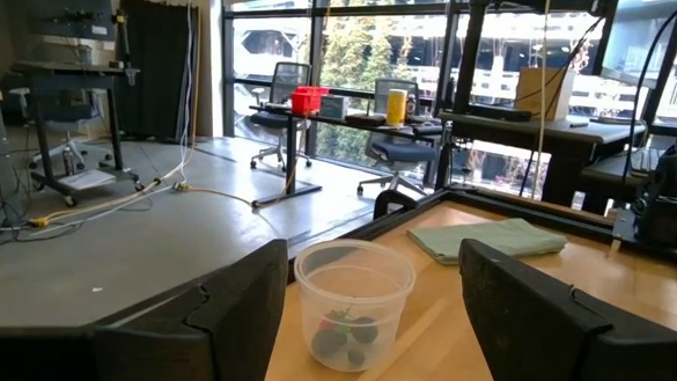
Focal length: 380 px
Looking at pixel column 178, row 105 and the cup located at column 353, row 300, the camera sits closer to the cup located at column 353, row 300.
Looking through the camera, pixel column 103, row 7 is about 2.63 metres away.
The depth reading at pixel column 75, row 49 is 2.75 metres.
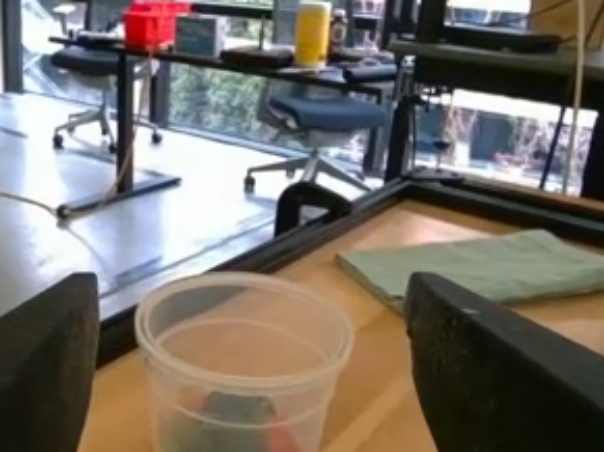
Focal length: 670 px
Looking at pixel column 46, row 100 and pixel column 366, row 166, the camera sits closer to pixel column 366, row 166.
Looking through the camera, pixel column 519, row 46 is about 1.13 metres away.
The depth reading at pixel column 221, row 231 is 2.86 metres.
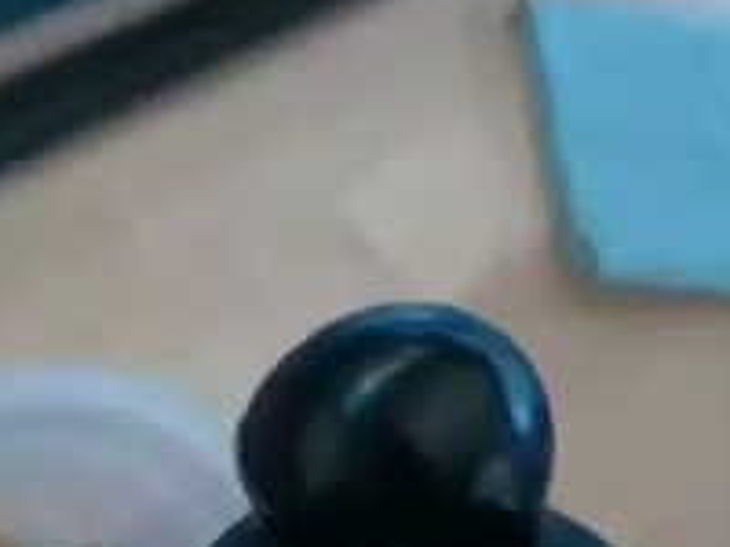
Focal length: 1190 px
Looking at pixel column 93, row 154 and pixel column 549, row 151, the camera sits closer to pixel column 93, row 154.
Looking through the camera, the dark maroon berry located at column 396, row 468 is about 0.09 metres away.
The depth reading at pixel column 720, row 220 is 0.44 metres.
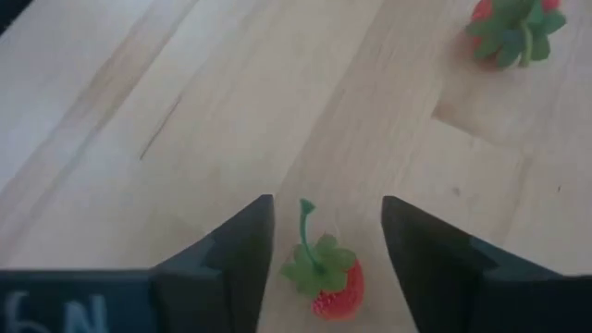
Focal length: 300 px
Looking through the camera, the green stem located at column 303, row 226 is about 0.13 metres away.
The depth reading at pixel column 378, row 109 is 0.14 metres.
